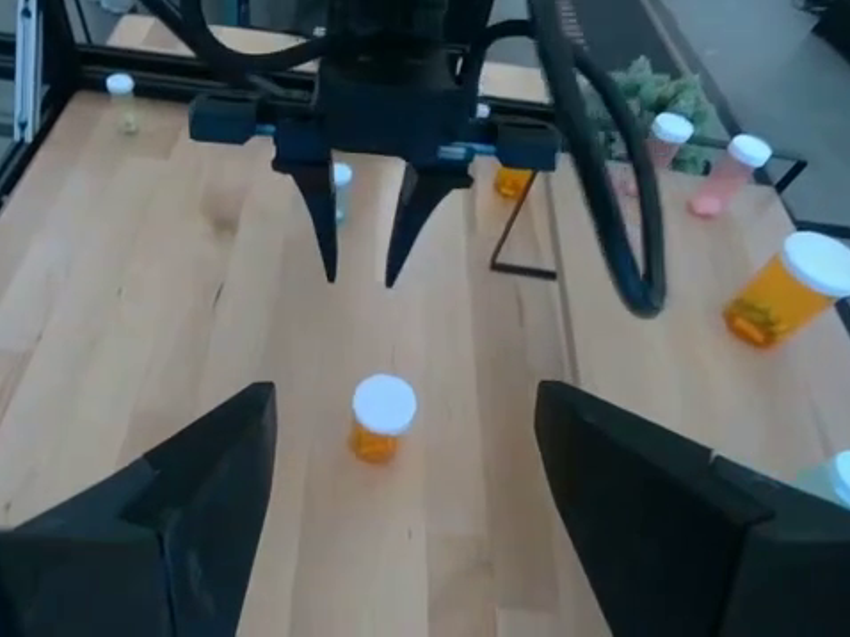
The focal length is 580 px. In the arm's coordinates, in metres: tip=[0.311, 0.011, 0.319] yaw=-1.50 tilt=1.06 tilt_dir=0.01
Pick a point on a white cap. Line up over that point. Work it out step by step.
White cap: at (824, 264)
Spot straight below the gripper: below the image
Offset right in the image: about 0.283 m
Offset up in the image: about 0.183 m
Image right, in the arm's axes = (cos(yaw), sin(yaw)) = (cos(-1.50), sin(-1.50)) = (0.071, -0.997)
Image up, in the arm's axes = (-sin(yaw), cos(yaw)) = (0.997, 0.071)
Move = offset right * image right + offset up * image up = 0.283 * (0.071, -0.997) + 0.183 * (0.997, 0.071) = (0.203, -0.269) m
Goal = tip + move = (0.311, 0.011) + (0.203, -0.269) = (0.514, -0.258) m
Length of the move = sqrt(0.203^2 + (-0.269)^2) = 0.337 m
Lined up to begin with (within 0.02 m)? 0.337 >= 0.02, so no
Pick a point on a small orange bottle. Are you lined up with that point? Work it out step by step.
Small orange bottle: at (384, 404)
Spot straight below the gripper: below the image
Offset right in the image: about 0.037 m
Offset up in the image: about 0.157 m
Image right, in the arm's axes = (cos(yaw), sin(yaw)) = (cos(-1.50), sin(-1.50)) = (0.071, -0.997)
Image up, in the arm's axes = (-sin(yaw), cos(yaw)) = (0.997, 0.071)
Move = offset right * image right + offset up * image up = 0.037 * (0.071, -0.997) + 0.157 * (0.997, 0.071) = (0.159, -0.026) m
Goal = tip + move = (0.311, 0.011) + (0.159, -0.026) = (0.470, -0.015) m
Length of the move = sqrt(0.159^2 + (-0.026)^2) = 0.161 m
Lined up (within 0.02 m)? 0.161 >= 0.02, so no
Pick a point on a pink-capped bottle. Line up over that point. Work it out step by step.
Pink-capped bottle: at (749, 150)
Spot straight below the gripper: below the image
Offset right in the image: about 0.289 m
Offset up in the image: about 0.297 m
Image right, in the arm's axes = (cos(yaw), sin(yaw)) = (cos(-1.50), sin(-1.50)) = (0.071, -0.997)
Image up, in the arm's axes = (-sin(yaw), cos(yaw)) = (0.997, 0.071)
Move = offset right * image right + offset up * image up = 0.289 * (0.071, -0.997) + 0.297 * (0.997, 0.071) = (0.317, -0.267) m
Goal = tip + move = (0.311, 0.011) + (0.317, -0.267) = (0.628, -0.256) m
Length of the move = sqrt(0.317^2 + (-0.267)^2) = 0.414 m
Lined up to begin with (within 0.02 m)? 0.414 >= 0.02, so no
